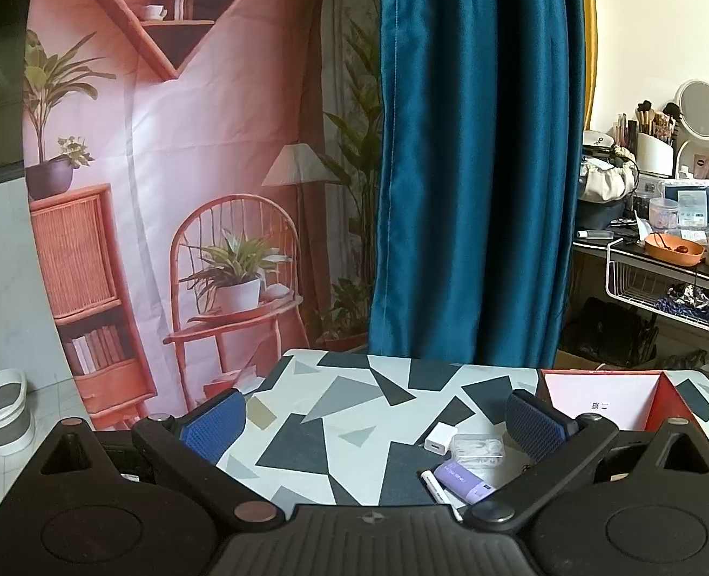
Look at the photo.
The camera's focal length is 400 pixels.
the surface at 366,133 camera range = 50.7 inches
the surface at 148,194 z-depth = 35.1 inches
the surface at 301,245 depth value = 49.0 inches
nearer to lens (the surface at 282,177 / the surface at 600,189) = The surface at 600,189
the surface at 241,196 z distance from camera = 42.1 inches
